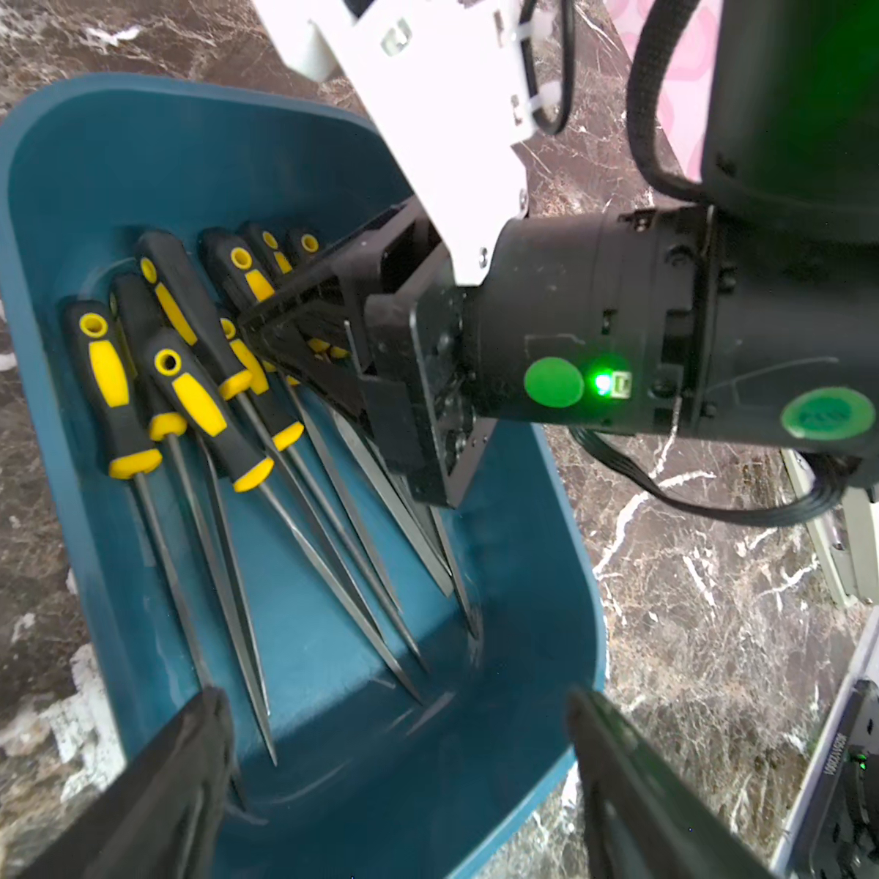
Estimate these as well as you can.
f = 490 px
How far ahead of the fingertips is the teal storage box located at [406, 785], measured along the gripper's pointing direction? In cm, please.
4.5 cm.
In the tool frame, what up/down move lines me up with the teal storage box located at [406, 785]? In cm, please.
Down by 10.0 cm.
